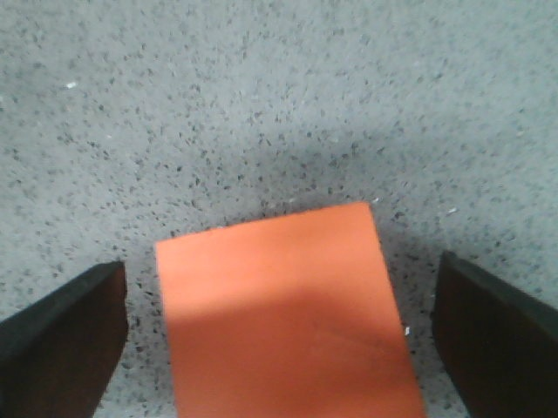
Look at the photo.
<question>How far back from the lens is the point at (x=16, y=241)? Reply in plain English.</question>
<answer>From where the picture was taken, the point at (x=16, y=241) is about 17.0 cm away.</answer>
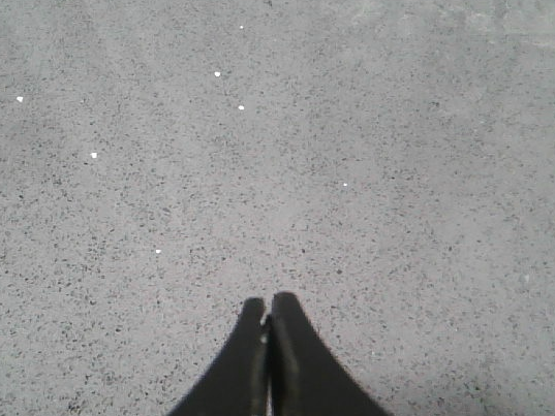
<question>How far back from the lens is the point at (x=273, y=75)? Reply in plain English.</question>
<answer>From where the picture was taken, the point at (x=273, y=75) is about 44.1 cm away.</answer>
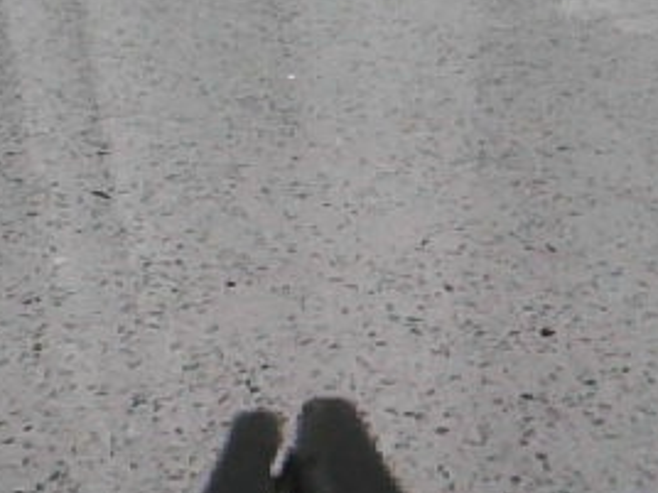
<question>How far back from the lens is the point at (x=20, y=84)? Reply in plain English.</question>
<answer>From where the picture was taken, the point at (x=20, y=84) is about 39.1 cm away.</answer>
